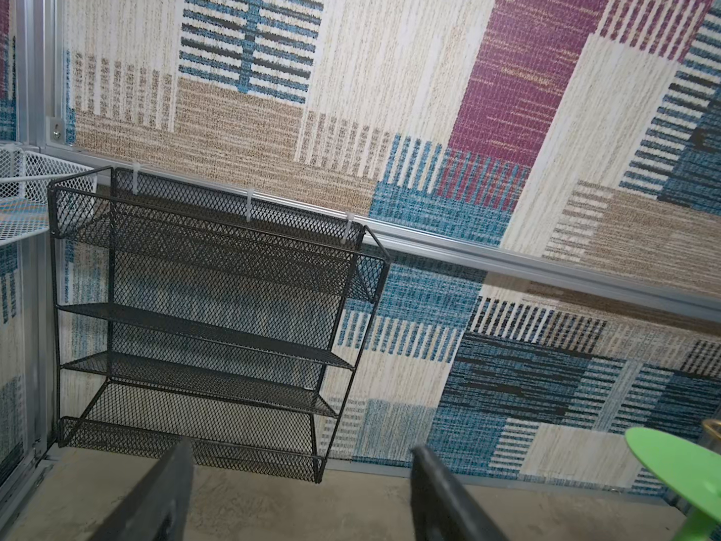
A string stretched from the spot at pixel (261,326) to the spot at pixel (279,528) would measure 0.256m.
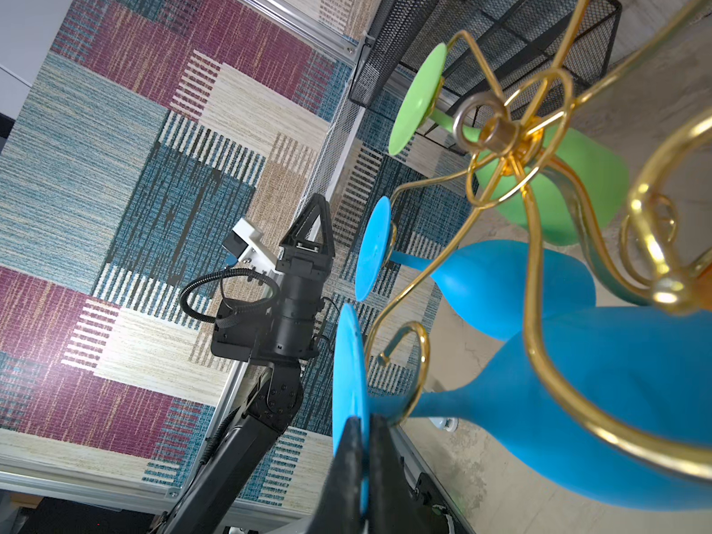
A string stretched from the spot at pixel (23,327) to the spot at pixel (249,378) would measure 0.430m.
